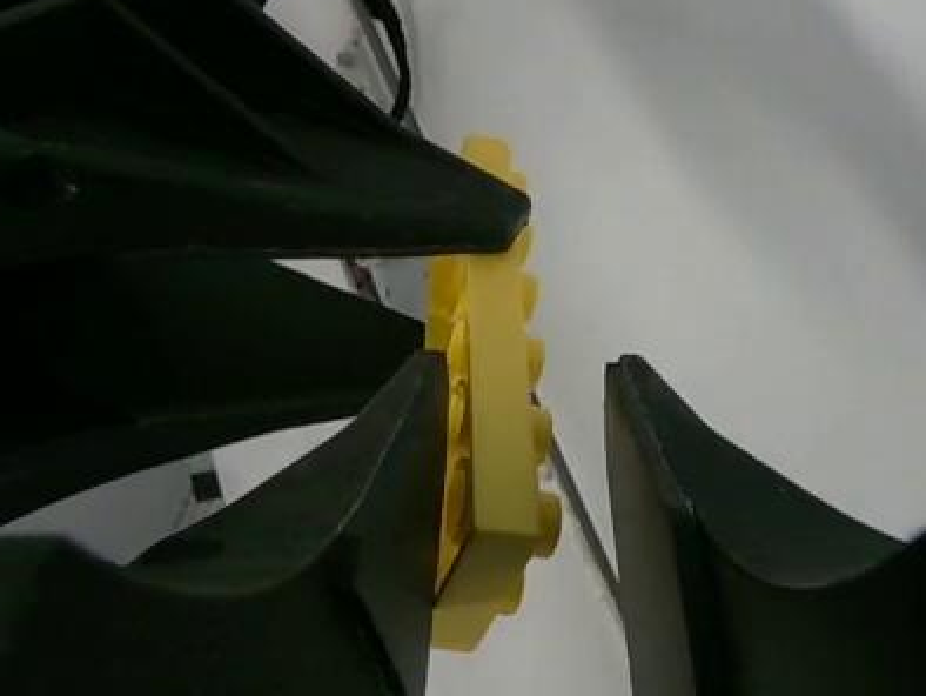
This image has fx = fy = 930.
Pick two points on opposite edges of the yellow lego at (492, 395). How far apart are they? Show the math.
Real size ≈ 5.8 cm
Endpoints: (489, 256), (498, 615)
Size in the image = √((498 − 489)² + (615 − 256)²) = 359 px
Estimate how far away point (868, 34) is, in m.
0.314
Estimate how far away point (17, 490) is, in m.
0.148
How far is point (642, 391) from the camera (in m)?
0.122
